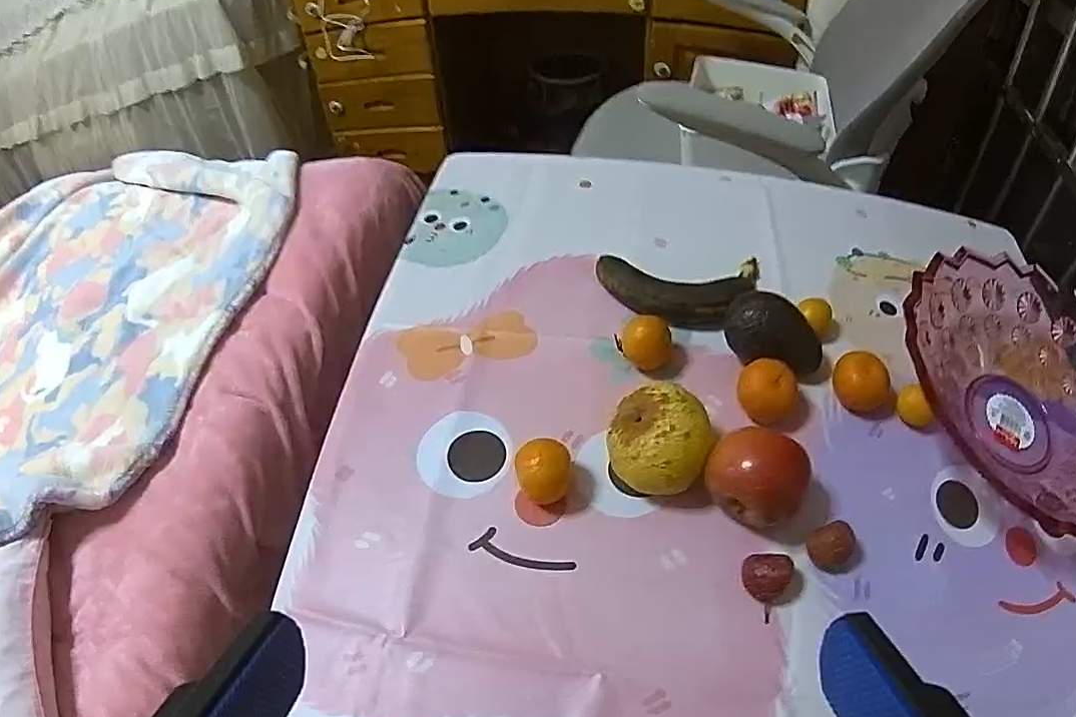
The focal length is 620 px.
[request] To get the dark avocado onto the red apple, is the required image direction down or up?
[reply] Down
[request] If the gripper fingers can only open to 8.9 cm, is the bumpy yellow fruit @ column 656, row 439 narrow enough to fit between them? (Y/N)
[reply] Y
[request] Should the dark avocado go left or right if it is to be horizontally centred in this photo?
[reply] Left
